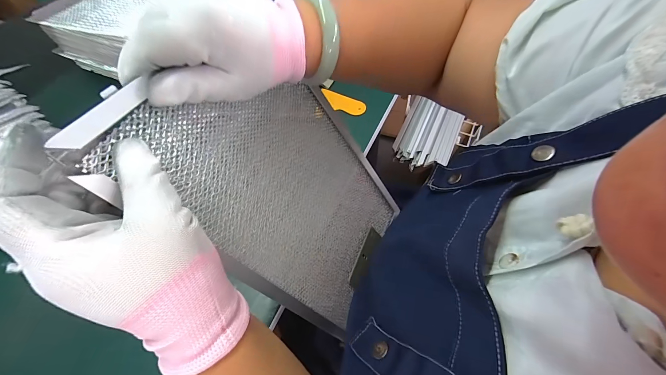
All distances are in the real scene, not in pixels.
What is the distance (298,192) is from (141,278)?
0.171 m

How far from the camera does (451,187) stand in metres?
0.274

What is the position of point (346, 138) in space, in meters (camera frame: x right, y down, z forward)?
(0.017, -0.061, 0.356)

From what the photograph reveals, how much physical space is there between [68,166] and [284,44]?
0.151m

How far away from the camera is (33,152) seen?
14.0 cm

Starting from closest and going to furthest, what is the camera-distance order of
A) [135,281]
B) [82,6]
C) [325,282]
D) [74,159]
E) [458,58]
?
[135,281], [74,159], [458,58], [325,282], [82,6]

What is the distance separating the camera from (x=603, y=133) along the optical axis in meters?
0.178

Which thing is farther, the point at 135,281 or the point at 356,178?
the point at 356,178

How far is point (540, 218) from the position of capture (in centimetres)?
18.3

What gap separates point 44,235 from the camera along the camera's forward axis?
12.9 cm

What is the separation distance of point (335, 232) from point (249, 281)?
0.129 m

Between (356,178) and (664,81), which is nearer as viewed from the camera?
(664,81)

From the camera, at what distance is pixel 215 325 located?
16.2 centimetres

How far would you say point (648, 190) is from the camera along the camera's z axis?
0.069 m

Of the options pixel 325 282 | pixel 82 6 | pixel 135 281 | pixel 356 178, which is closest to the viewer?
pixel 135 281

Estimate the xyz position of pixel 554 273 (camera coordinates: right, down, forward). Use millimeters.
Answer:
(123, 48, 158)

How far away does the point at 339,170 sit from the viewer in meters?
0.356

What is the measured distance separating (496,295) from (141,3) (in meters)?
0.852

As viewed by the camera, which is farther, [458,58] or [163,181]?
[458,58]

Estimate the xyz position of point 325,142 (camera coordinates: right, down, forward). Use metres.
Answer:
(-0.009, -0.052, 0.332)

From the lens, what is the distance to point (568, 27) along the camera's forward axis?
0.207m

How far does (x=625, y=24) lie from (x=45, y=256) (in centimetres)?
34.5

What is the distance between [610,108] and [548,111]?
0.040 m
